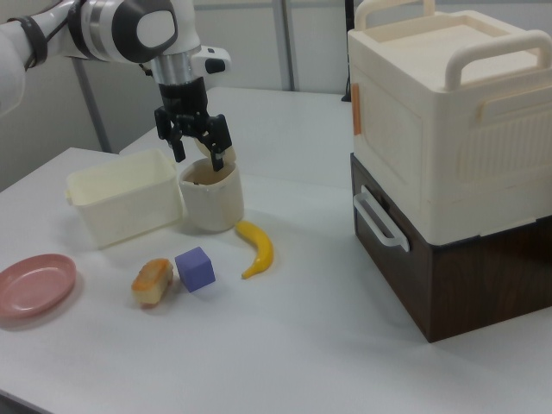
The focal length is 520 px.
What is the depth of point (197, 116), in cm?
88.6
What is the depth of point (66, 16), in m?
0.752
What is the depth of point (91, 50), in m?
0.757
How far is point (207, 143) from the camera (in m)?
0.904
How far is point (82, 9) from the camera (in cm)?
73.8
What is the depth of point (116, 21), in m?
0.706
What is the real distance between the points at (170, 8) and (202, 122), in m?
0.195
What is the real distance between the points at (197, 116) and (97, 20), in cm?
22.4
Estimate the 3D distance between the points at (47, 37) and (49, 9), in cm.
5.1
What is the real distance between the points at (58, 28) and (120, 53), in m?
0.109
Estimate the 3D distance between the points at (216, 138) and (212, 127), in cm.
2.1
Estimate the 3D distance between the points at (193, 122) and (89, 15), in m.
0.238
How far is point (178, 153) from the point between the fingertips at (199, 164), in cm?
4.7
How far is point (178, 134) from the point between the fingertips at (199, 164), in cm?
6.6
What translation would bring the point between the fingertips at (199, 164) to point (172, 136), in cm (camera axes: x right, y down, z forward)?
-4.6, -4.8, -2.5
